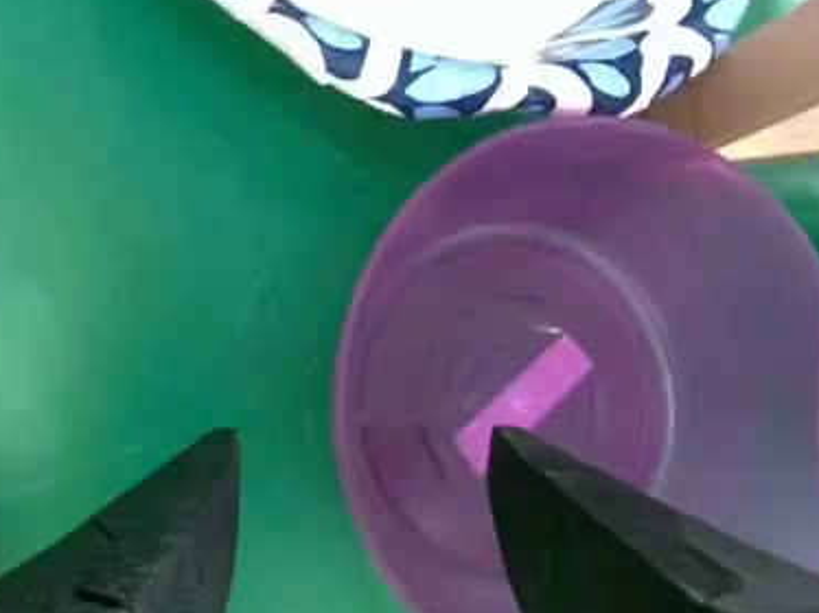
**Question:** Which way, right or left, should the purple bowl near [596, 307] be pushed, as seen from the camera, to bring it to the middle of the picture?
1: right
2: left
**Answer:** 2

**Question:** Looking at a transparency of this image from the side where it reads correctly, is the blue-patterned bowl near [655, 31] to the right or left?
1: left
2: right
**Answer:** 2

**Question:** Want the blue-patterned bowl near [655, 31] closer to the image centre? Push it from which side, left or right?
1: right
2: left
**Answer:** 1

